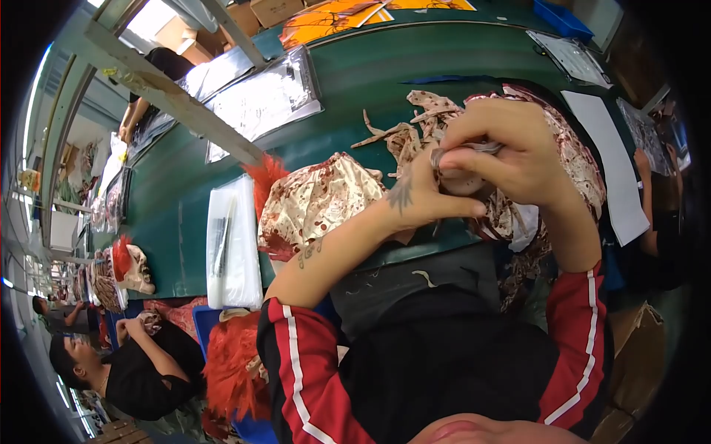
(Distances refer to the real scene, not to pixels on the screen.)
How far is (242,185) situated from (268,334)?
396mm

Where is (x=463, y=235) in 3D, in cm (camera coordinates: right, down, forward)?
(22.4, 1.5, 41.1)

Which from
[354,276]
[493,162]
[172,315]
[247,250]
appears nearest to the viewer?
[493,162]

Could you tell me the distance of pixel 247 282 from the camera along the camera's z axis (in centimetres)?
50.7

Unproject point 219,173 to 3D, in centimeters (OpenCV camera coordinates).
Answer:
(-39.3, -16.4, 59.6)

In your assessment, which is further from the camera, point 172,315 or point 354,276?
point 172,315

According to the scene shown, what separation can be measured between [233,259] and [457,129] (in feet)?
1.871

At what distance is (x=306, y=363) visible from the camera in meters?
0.246

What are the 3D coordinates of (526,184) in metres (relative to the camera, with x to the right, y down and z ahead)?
(0.132, -0.032, 0.129)

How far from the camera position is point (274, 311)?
0.301 m

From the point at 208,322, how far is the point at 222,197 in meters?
0.434

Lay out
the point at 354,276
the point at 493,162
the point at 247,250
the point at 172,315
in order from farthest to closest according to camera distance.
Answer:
the point at 172,315 > the point at 354,276 > the point at 247,250 > the point at 493,162

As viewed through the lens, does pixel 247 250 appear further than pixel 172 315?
No

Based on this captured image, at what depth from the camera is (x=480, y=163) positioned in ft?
0.466

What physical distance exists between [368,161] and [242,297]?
17.70 inches

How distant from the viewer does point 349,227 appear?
0.286 m

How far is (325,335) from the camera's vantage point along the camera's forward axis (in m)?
0.308

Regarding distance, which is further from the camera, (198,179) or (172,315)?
(172,315)

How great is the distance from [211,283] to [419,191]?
0.564 metres

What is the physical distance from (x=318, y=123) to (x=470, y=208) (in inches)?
18.48

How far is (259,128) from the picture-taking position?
1.920ft

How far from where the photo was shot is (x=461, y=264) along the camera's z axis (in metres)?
0.494

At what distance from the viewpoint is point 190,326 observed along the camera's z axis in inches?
28.34
